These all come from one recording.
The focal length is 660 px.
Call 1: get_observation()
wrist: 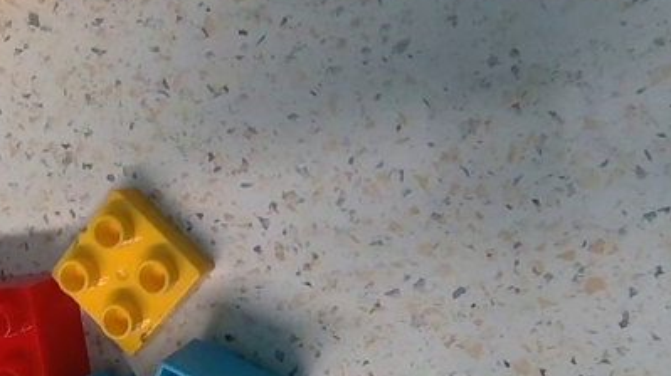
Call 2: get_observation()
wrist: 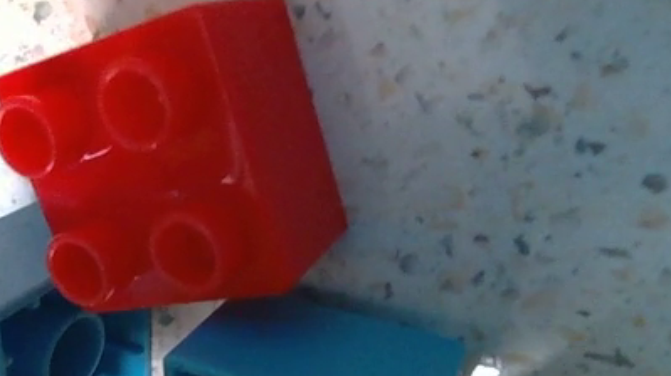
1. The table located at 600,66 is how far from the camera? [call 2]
About 69 mm from the camera.
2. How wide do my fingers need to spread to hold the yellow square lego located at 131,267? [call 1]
Probably around 30 mm.
